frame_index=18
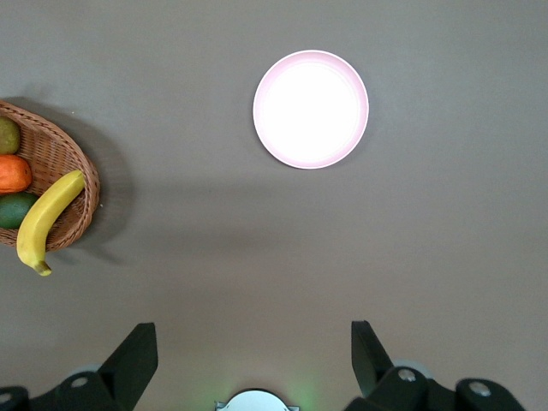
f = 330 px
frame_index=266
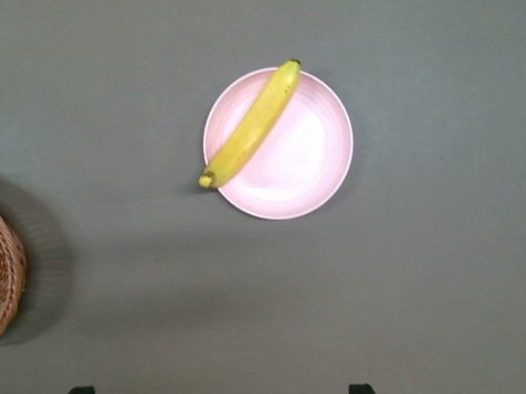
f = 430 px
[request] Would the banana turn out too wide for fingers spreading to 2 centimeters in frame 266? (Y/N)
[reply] Y
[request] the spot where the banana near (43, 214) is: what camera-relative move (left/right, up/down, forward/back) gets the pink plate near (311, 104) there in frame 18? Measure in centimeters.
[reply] 47 left; 19 down; 0 back
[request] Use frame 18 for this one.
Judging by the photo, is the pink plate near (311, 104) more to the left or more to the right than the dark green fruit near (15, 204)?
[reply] right
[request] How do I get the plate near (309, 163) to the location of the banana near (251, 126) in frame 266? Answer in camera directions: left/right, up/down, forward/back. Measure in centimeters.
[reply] 8 left; 4 up; 5 back
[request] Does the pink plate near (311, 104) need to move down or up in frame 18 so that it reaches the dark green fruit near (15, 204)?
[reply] down
